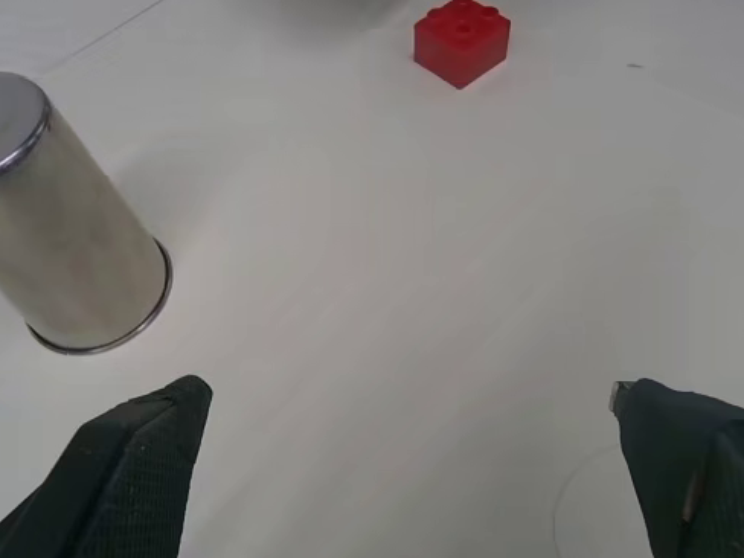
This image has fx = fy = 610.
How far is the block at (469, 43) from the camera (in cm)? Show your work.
Real size: about 4.0 cm
Opposite edges: (425, 16), (500, 63)
Size in pixels = sqrt((500 - 425)^2 + (63 - 16)^2) = 89 px
Distance = focal length * real size / size in pixels = 610 * 4.0 / 89 = 27.4 cm
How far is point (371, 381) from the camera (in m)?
0.21
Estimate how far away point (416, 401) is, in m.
0.20
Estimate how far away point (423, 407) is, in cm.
20.3
